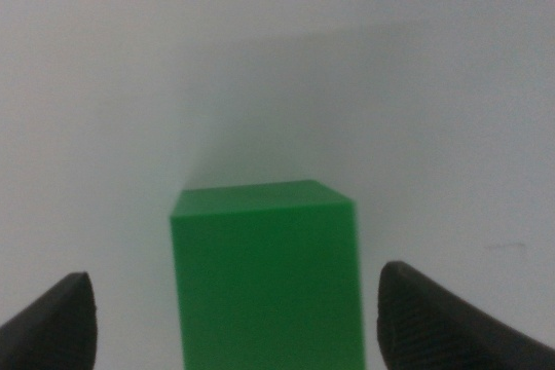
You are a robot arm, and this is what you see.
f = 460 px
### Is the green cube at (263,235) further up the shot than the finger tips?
Yes.

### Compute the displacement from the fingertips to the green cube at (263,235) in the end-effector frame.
Along the gripper's own axes, the green cube at (263,235) is offset from the fingertips by 0.006 meters to the right, 0.009 meters up and 0.018 meters forward.

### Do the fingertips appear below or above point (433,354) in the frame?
The fingertips appear above point (433,354) in the frame.

